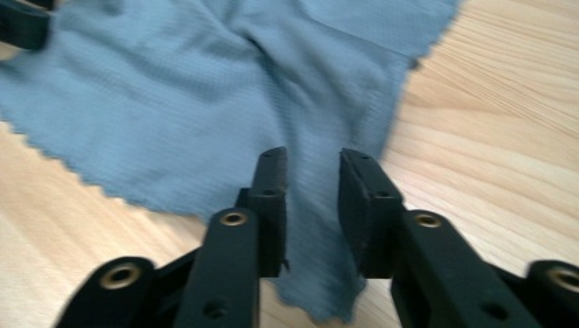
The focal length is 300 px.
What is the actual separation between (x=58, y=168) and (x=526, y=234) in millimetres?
205

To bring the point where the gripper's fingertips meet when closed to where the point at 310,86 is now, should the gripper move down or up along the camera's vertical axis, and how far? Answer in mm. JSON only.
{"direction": "up", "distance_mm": 43}

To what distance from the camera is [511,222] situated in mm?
120

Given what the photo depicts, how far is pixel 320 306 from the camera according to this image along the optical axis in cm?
8.8

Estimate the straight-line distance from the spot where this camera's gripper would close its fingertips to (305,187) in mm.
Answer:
4

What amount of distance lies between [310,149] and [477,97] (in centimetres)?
9.8

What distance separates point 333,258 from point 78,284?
9.7cm

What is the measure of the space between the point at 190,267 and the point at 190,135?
3.08 inches

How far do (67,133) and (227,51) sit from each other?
90 mm

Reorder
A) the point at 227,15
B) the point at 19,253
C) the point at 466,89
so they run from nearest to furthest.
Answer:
the point at 19,253, the point at 466,89, the point at 227,15

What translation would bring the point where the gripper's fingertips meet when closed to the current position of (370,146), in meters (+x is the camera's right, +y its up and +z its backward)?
(0.026, 0.014, -0.013)

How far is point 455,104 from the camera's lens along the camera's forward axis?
0.151 metres

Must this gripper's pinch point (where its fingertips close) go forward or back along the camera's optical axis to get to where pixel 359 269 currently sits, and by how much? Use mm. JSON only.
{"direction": "back", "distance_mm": 34}

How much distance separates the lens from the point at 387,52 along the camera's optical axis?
16.4 cm

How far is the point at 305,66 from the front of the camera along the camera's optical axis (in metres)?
0.138

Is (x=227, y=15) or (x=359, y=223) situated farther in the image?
(x=227, y=15)

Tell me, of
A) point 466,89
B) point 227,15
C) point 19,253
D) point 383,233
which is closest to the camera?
point 383,233

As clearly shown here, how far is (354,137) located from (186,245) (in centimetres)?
8.2

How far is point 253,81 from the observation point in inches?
6.04

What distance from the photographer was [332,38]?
15.8cm

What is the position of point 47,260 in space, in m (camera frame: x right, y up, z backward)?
(-0.095, -0.038, -0.116)

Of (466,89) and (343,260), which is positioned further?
(466,89)

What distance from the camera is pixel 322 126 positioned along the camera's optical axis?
13.3 centimetres

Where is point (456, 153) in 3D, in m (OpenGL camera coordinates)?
(0.077, 0.005, -0.136)

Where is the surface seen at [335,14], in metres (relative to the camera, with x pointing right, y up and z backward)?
(0.028, 0.090, -0.178)

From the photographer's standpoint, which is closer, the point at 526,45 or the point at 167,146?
the point at 167,146

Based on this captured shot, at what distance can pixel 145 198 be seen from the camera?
12.8 centimetres
